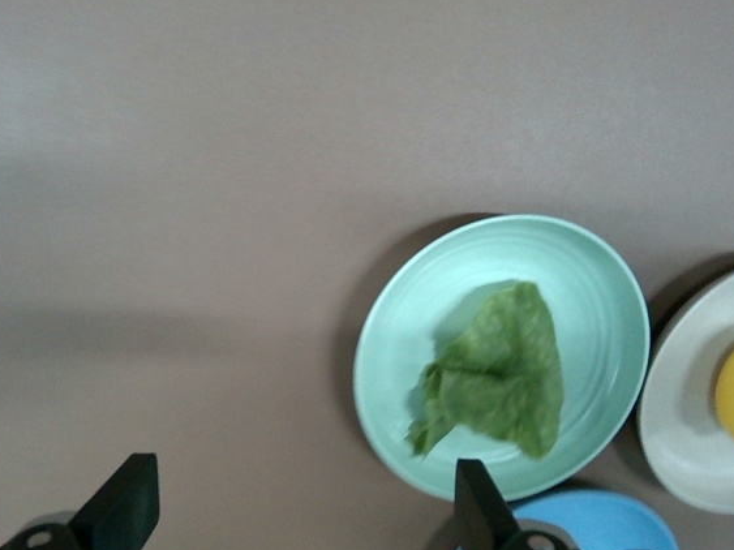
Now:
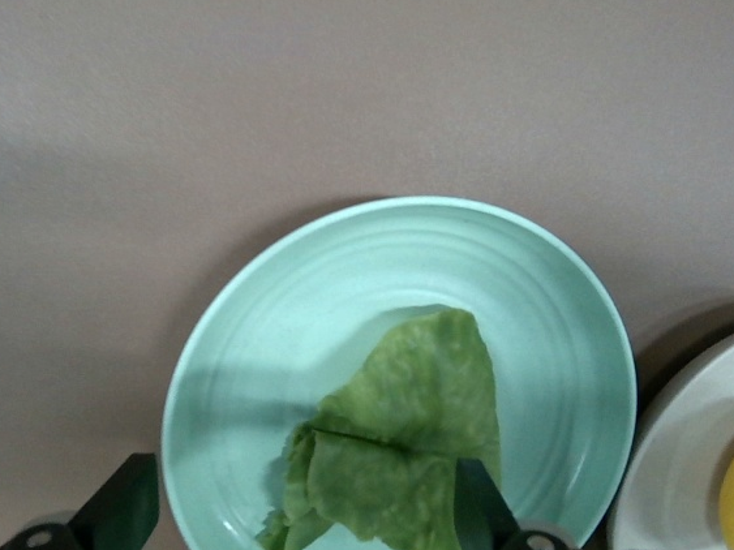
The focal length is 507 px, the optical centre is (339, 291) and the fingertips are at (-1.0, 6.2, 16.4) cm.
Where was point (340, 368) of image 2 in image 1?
[454, 325]
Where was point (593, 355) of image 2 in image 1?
[618, 303]
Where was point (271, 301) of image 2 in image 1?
[408, 288]
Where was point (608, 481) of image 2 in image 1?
[634, 385]
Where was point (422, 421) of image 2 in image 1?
[509, 354]
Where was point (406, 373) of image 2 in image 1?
[497, 325]
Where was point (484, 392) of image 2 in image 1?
[548, 333]
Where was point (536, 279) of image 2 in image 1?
[577, 257]
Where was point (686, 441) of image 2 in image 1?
[689, 355]
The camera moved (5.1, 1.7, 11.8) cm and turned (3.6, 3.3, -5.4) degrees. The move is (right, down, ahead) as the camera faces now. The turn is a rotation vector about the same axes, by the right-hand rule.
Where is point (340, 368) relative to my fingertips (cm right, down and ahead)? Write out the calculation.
Same point in image 1: (454, 325)
Lens distortion: small
Without the rotation = (454, 325) rotated by (-3.6, -3.3, 5.4) degrees = (419, 366)
Shift in x = 419 - 340 = 79 px
Pixels from centre = 419 - 339 = 80 px
Depth = (focal length × move right - pixels from centre × move ahead) / shift = (507 × 5.1 - 80 × 11.8) / 79 = (2585.7 - 944) / 79 = 1641.7 / 79 = 20.8 cm
Right of the camera = (x - centre x) × depth / focal length = (340 - 339) × 20.8 / 507 = 0.0 cm
Down from the camera = (y - centre y) × depth / focal length = (368 - 291) × 20.8 / 507 = 3.2 cm
From the fingertips = (right, down, depth) - fingertips = (0.0, 3.2, 20.8) - (-1.0, 6.2, 16.4) = (1.0, -3.0, 4.4) cm
Is that point where the fingertips would close? no
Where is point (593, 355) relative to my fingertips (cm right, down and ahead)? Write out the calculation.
Same point in image 1: (618, 303)
Lens distortion: small, but the parallax is too slight for a reliable depth
Estimated depth ≈ 21.9 cm
Right of the camera = (x - centre x) × depth / focal length = (593 - 339) × 21.9 / 507 = 11.0 cm
Down from the camera = (y - centre y) × depth / focal length = (355 - 291) × 21.9 / 507 = 2.8 cm
From the fingertips = (right, down, depth) - fingertips = (11.0, 2.8, 21.9) - (-1.0, 6.2, 16.4) = (12.0, -3.4, 5.5) cm
Is that point where the fingertips would close? no
